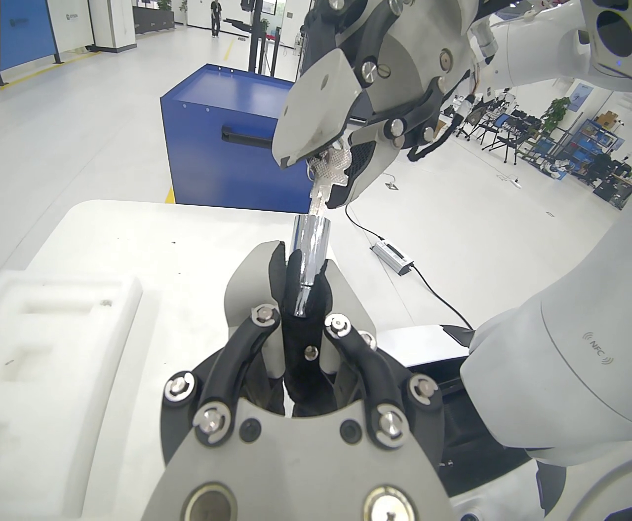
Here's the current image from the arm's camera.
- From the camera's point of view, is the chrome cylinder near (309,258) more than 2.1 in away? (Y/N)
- Y.
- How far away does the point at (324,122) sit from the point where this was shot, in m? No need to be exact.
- The camera is separated from the point at (324,122) by 0.09 m.
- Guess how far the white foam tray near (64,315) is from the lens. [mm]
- The distance from the camera to the white foam tray near (64,315) is 311 mm.
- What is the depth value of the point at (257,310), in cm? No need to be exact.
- The distance from the camera to the point at (257,310) is 9 cm.
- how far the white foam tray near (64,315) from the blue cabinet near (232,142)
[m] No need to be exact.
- The segment joining the white foam tray near (64,315) and the blue cabinet near (232,142) has a length of 0.47 m.
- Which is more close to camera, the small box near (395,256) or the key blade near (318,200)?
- Looking at the small box near (395,256) and the key blade near (318,200), what sits nearer the lens is the key blade.
